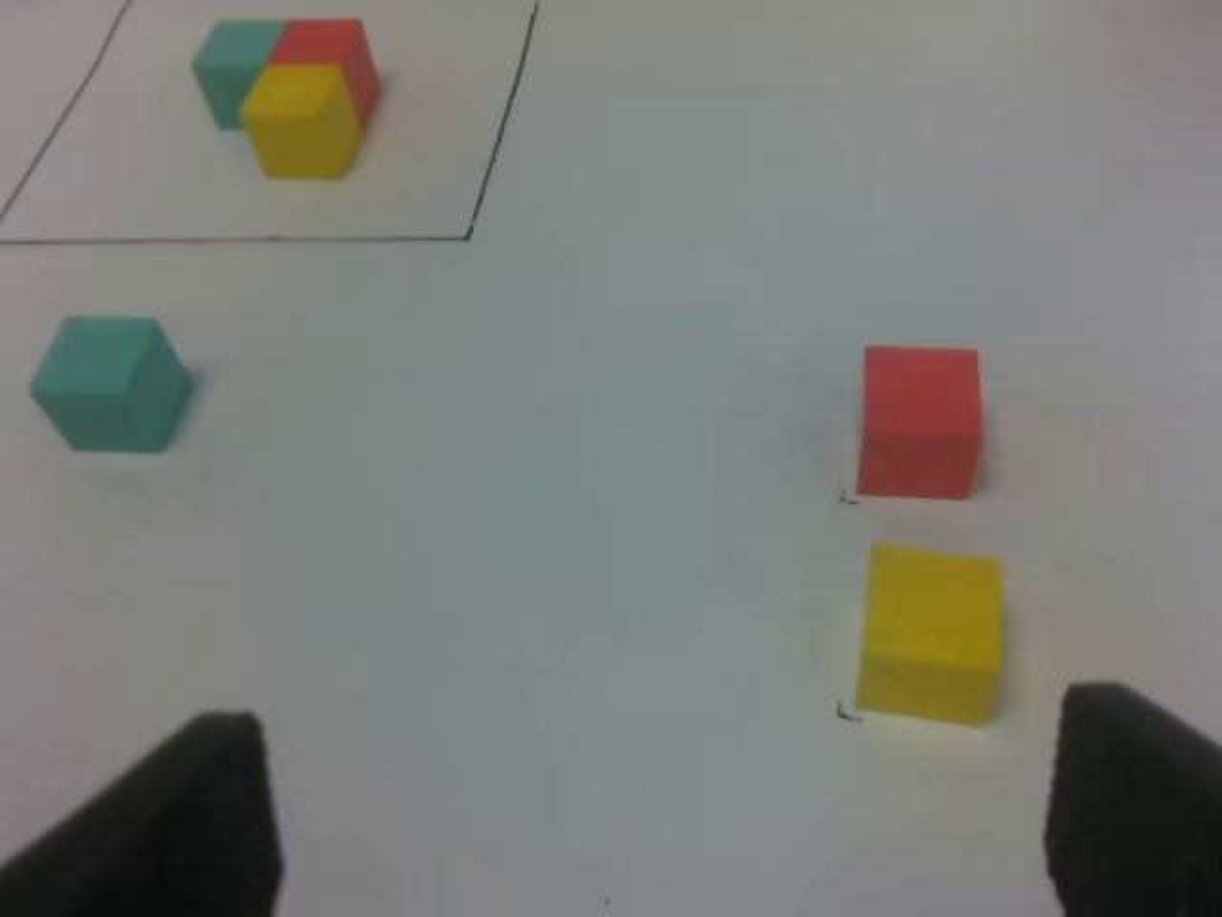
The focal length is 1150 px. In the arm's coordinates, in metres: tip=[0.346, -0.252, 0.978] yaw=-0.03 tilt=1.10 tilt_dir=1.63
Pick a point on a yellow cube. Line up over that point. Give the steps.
Yellow cube: at (930, 633)
Going straight down, the gripper lands: below the picture
Gap right in the picture ≈ 0.055 m
Gap up in the picture ≈ 0.118 m
Picture right, in the arm's axes = (cos(yaw), sin(yaw)) = (cos(-0.03), sin(-0.03)) = (1.000, -0.030)
Picture up, in the arm's axes = (-sin(yaw), cos(yaw)) = (0.030, 1.000)
Move = gap right × picture right + gap up × picture up = 0.055 × (1.000, -0.030) + 0.118 × (0.030, 1.000) = (0.059, 0.116) m
Target = tip + move = (0.346, -0.252) + (0.059, 0.116) = (0.405, -0.136) m
Length of the move = √(0.059² + 0.116²) = 0.130 m
Lined up to begin with (within 0.02 m)? 0.130 ≥ 0.02, so no
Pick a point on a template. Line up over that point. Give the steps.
Template: at (287, 86)
Going straight down, the gripper lands: below the picture
Gap right in the picture ≈ -0.166 m
Gap up in the picture ≈ 0.391 m
Picture right, in the arm's axes = (cos(yaw), sin(yaw)) = (cos(-0.03), sin(-0.03)) = (1.000, -0.030)
Picture up, in the arm's axes = (-sin(yaw), cos(yaw)) = (0.030, 1.000)
Move = gap right × picture right + gap up × picture up = -0.166 × (1.000, -0.030) + 0.391 × (0.030, 1.000) = (-0.154, 0.396) m
Target = tip + move = (0.346, -0.252) + (-0.154, 0.396) = (0.192, 0.144) m
Length of the move = √((-0.154)² + 0.396²) = 0.425 m
Lined up to begin with (within 0.02 m)? 0.425 ≥ 0.02, so no
